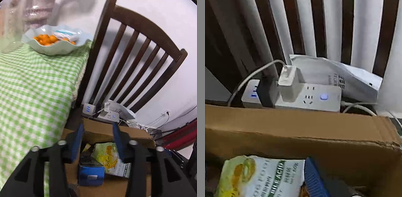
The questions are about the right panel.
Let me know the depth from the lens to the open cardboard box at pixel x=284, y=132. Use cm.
Looks like 23.1 cm.
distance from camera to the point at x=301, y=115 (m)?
0.267 m, roughly.
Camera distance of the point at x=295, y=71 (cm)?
That's 42.7 cm.
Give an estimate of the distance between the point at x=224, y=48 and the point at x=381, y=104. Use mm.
Roughly 578 mm in a straight line.
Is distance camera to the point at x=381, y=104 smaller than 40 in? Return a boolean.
true
